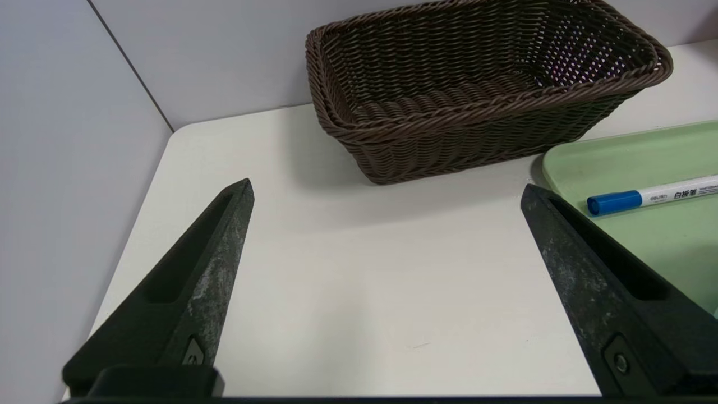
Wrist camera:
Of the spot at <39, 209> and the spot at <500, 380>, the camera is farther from the spot at <39, 209>.
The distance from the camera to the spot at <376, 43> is 409mm.
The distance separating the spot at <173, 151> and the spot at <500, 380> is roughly 445mm.
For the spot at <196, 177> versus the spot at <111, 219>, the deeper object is the spot at <196, 177>.
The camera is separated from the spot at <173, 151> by 466mm.
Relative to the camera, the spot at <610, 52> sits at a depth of 338mm.
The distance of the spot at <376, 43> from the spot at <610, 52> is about 232mm.
